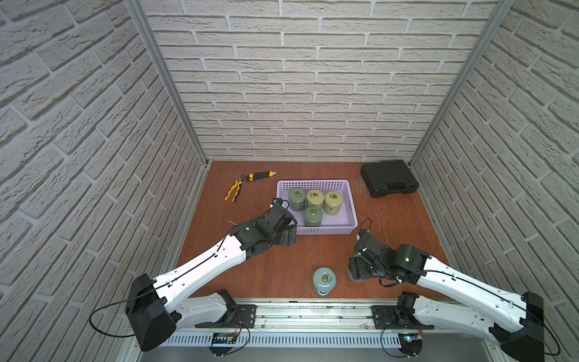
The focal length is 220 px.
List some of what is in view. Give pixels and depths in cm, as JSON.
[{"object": "blue-grey tea canister", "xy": [325, 279], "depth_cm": 74.7}, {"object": "black plastic tool case", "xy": [381, 179], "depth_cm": 108.1}, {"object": "yellow black utility knife", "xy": [251, 177], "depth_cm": 114.1}, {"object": "yellow black pliers", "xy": [238, 183], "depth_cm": 110.9}]
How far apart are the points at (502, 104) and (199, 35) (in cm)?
106.3
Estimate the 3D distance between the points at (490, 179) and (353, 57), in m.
0.664
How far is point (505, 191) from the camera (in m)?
0.706
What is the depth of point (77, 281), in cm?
54.7
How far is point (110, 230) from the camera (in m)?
0.638
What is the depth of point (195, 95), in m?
0.965
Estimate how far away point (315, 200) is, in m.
0.967
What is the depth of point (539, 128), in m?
0.604
